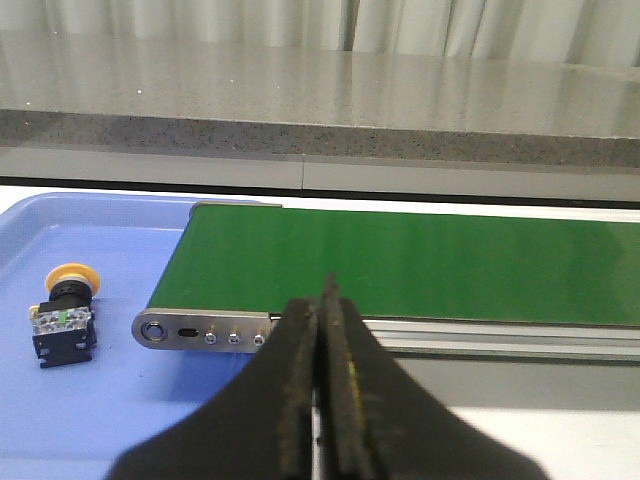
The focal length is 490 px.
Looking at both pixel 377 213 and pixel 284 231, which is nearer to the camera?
pixel 284 231

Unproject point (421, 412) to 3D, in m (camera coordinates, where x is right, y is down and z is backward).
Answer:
(0.014, 0.028, -0.071)

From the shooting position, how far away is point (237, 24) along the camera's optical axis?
110.3 centimetres

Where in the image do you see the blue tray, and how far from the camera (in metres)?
[119, 440], 0.292 metres

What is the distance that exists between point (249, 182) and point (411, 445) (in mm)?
575

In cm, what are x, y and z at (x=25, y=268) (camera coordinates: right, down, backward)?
(-26.5, 4.5, -44.4)

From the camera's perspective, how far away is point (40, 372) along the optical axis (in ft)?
1.101

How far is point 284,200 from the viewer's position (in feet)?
2.020

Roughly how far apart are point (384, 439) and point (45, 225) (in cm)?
52.7

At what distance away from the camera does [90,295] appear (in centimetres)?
38.3

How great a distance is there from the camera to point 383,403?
0.073 m

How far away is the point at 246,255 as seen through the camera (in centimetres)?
36.1

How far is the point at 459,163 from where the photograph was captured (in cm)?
61.0

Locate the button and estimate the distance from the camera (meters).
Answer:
(65, 311), 0.348 meters

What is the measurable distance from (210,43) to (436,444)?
113.9 cm

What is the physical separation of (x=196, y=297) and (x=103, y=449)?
9.9 cm

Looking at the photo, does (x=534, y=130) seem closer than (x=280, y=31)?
Yes

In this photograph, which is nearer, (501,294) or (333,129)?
(501,294)

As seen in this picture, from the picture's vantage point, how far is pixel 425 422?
0.068m
